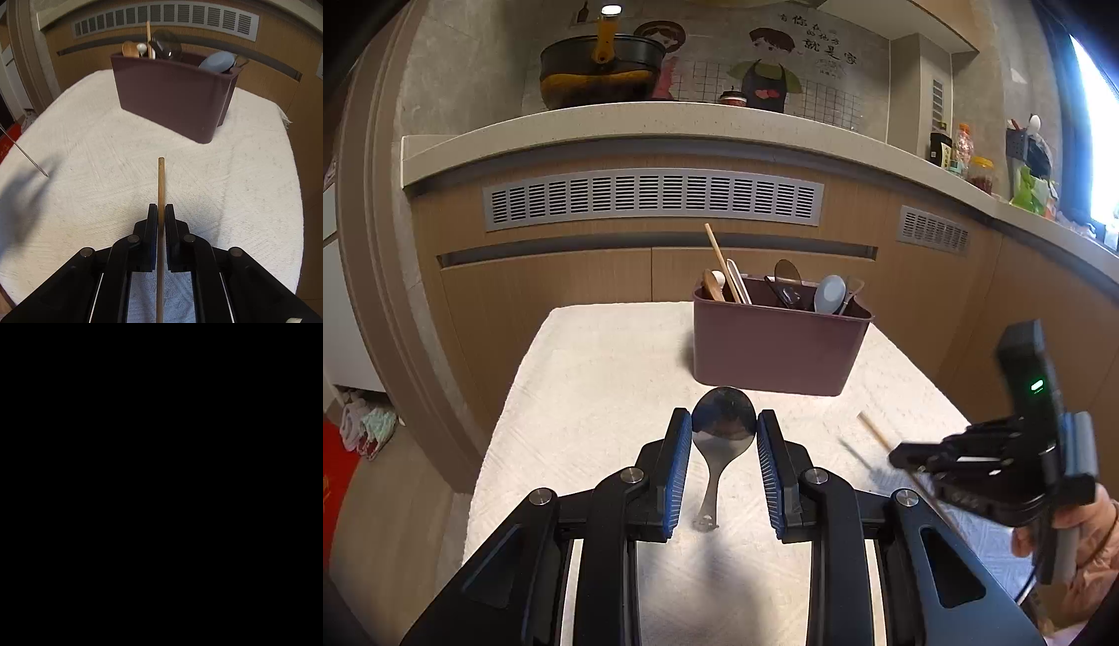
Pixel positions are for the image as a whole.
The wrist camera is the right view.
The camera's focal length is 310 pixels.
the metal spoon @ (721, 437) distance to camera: 0.122 meters
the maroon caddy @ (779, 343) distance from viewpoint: 0.307 meters
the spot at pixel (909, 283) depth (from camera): 0.610 meters
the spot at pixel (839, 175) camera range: 0.463 meters
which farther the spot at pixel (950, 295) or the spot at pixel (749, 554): the spot at pixel (950, 295)
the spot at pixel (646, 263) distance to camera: 0.491 meters
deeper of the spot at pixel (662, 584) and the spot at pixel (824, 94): the spot at pixel (824, 94)
